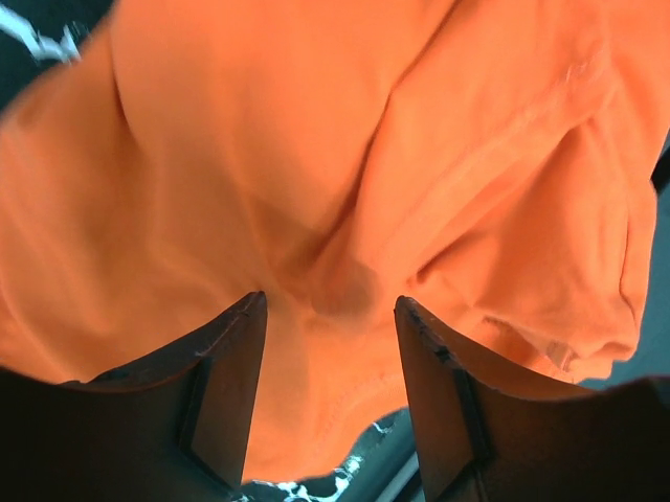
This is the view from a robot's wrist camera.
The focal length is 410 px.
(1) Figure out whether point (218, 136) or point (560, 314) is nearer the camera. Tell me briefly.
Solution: Comparing how far point (560, 314) and point (218, 136) are from the camera, the nearer is point (218, 136).
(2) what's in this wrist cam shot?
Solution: A gripper with two dark fingers is over a piece of crumpled orange fabric lying on a dark surface with white marbled streaks.
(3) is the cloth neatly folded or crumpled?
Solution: crumpled, with loose folds
